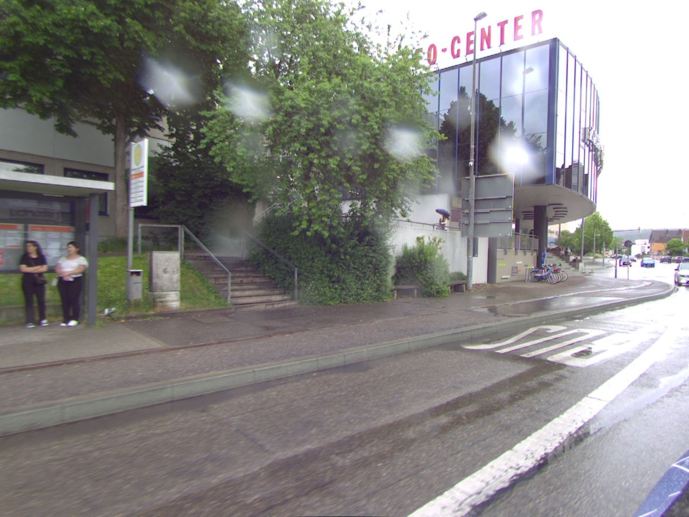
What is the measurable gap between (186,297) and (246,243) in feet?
12.1

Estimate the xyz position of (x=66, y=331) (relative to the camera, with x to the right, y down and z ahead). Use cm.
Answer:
(-481, 121, 741)

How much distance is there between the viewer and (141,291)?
979 cm

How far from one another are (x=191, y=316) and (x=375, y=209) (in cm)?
555

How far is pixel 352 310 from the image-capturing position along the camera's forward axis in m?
11.5

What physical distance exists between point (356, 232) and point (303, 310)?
11.8 ft

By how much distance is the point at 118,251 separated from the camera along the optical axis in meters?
14.8

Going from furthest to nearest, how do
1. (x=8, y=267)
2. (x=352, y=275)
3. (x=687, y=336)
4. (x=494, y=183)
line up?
(x=494, y=183) → (x=352, y=275) → (x=687, y=336) → (x=8, y=267)

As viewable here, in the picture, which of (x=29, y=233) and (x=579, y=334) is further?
(x=579, y=334)

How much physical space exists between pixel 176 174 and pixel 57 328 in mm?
10891

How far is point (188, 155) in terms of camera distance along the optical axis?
1776 centimetres

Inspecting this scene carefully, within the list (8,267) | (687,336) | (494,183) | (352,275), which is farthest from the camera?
(494,183)

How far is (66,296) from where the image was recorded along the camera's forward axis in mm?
7910

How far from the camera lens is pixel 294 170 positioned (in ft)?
33.3

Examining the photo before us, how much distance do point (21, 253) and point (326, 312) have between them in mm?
6380

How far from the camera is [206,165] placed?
17.4 meters

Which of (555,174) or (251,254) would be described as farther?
(555,174)

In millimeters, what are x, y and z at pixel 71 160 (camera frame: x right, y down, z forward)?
(-11340, -3895, 17675)

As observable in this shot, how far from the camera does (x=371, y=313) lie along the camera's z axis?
35.7ft

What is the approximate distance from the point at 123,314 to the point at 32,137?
1245 centimetres

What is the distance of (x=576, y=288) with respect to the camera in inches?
859

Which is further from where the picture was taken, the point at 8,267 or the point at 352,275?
the point at 352,275

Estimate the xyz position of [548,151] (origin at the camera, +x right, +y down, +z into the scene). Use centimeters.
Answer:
(1000, -505, 2095)
